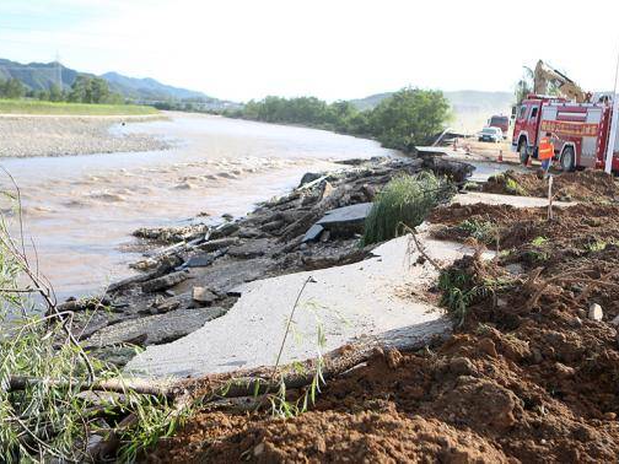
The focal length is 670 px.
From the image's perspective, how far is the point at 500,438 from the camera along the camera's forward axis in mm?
3686

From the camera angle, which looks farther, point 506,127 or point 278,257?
point 506,127

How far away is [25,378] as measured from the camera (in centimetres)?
405

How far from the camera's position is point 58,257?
566 inches

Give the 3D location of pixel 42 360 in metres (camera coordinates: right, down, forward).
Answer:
(-1.58, 0.76, 3.98)

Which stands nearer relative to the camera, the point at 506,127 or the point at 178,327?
the point at 178,327

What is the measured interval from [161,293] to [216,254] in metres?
2.81

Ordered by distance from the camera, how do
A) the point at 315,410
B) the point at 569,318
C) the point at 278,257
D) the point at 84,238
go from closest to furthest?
1. the point at 315,410
2. the point at 569,318
3. the point at 278,257
4. the point at 84,238

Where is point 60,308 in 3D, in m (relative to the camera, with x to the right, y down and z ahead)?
(-3.46, 1.07, 9.35)

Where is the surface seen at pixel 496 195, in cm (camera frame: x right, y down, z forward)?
(431, -83, 1526)

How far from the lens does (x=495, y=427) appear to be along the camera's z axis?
12.4 ft

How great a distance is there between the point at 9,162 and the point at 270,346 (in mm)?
30099

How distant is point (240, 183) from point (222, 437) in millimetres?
26444

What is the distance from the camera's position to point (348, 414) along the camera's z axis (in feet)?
12.7

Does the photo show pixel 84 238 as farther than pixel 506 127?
No

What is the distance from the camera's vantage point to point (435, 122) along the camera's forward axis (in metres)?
58.9

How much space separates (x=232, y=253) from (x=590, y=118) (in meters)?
15.0

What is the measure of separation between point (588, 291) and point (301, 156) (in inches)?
1585

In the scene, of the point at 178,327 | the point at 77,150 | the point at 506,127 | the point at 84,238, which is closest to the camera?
the point at 178,327

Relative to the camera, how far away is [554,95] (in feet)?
99.8

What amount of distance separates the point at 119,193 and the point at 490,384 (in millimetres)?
21593

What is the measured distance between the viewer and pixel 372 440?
11.0 feet

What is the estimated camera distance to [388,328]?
6215mm
